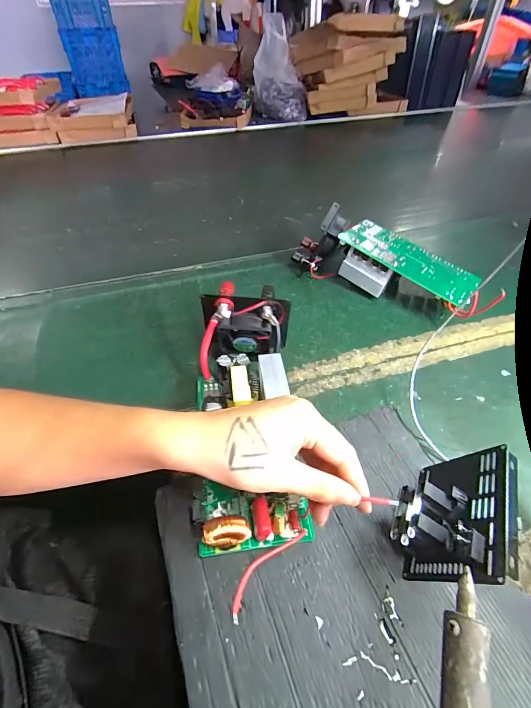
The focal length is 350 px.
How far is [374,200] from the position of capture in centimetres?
110.5

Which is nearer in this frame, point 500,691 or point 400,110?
point 500,691

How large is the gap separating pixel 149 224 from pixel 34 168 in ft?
1.190

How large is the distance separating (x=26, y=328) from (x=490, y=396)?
0.596 meters

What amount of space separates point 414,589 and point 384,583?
0.022 m

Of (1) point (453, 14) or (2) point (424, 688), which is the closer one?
(2) point (424, 688)

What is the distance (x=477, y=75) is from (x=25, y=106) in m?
1.755

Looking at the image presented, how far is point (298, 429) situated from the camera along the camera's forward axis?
0.801ft

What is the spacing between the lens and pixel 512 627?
254 millimetres

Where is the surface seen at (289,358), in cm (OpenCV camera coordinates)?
(3.0, 0.6, 44.4)

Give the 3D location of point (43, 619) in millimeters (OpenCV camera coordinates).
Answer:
(-193, 231, 307)

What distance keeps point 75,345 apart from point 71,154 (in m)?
0.932

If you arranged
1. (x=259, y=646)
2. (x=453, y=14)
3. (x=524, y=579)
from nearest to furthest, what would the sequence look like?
(x=524, y=579)
(x=259, y=646)
(x=453, y=14)

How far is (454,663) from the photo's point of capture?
16.1 centimetres

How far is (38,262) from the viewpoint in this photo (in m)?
1.115

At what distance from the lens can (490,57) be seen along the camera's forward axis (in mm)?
1509

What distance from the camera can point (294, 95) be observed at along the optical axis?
1.200m

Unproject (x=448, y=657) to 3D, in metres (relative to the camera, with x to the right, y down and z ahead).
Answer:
(0.085, 0.141, 0.163)

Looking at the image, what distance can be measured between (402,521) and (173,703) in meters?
0.257

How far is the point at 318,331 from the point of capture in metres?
0.476

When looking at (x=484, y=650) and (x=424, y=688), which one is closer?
(x=484, y=650)

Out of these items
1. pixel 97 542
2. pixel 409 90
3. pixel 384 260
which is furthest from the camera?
pixel 409 90

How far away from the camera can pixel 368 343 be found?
45.6cm
